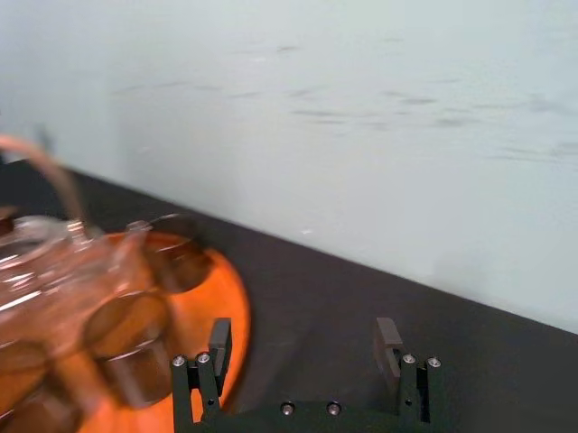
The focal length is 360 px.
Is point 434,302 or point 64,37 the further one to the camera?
point 64,37

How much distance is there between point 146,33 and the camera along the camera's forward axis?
0.446m

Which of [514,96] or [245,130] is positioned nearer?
[514,96]

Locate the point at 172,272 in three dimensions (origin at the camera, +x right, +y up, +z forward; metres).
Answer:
(-0.121, -0.052, 0.361)

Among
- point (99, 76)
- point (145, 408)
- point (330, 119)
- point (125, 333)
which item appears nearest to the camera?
point (145, 408)

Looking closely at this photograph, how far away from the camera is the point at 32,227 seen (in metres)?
0.309

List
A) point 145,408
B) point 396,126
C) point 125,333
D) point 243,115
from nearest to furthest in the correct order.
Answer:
point 145,408 → point 125,333 → point 396,126 → point 243,115

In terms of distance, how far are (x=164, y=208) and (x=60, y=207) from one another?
184mm

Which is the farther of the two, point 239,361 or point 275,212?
point 275,212

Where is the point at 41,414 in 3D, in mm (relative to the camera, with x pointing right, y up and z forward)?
(-164, -127, 233)

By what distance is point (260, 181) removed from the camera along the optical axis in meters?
0.452

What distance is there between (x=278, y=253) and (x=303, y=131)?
149 millimetres

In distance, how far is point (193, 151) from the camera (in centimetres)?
50.0

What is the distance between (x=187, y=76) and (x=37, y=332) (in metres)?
0.322

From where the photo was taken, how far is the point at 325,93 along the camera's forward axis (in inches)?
13.68

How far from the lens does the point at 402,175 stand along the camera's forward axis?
0.343 meters

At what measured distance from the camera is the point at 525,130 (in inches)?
10.63

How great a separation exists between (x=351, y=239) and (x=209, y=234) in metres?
0.195

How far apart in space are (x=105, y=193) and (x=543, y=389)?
2.138 feet

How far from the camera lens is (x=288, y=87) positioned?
14.47 inches

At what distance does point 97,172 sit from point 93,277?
453 mm

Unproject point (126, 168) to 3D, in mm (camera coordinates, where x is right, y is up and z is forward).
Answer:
(-289, 95, 622)

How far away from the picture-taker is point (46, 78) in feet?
2.098
